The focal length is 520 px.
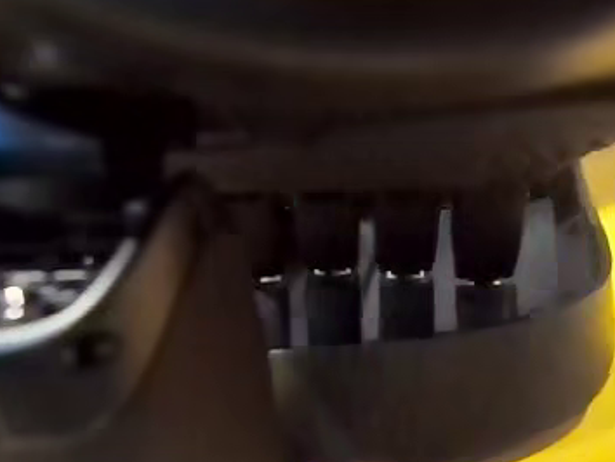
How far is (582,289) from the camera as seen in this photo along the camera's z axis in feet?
0.314

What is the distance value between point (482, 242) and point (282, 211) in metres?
0.035

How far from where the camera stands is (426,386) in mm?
81

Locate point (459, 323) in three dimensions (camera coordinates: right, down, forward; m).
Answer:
(0.025, 0.015, 0.084)

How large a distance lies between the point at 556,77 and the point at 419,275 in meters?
0.043

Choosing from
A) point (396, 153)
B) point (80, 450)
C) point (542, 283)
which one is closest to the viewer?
point (80, 450)

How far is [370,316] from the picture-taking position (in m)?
0.088

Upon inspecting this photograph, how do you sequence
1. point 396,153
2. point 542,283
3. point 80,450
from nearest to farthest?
point 80,450 < point 396,153 < point 542,283

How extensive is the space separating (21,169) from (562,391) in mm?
86

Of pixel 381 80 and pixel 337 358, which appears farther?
pixel 337 358

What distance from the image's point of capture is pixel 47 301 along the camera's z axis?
0.048 meters

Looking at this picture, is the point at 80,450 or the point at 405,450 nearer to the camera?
the point at 80,450

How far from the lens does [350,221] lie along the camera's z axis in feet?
0.325

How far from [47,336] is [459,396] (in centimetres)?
6.2

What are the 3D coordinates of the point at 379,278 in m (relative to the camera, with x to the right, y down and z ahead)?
(0.013, 0.009, 0.091)

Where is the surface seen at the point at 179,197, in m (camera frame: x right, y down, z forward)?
(-0.013, -0.003, 0.055)

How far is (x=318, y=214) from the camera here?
99mm

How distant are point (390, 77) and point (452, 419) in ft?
0.179

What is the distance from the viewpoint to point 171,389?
51mm

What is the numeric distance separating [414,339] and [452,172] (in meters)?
0.027

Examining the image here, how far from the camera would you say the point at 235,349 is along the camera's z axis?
6.2 cm

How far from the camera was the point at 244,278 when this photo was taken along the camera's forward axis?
0.067 meters

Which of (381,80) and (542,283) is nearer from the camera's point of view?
(381,80)
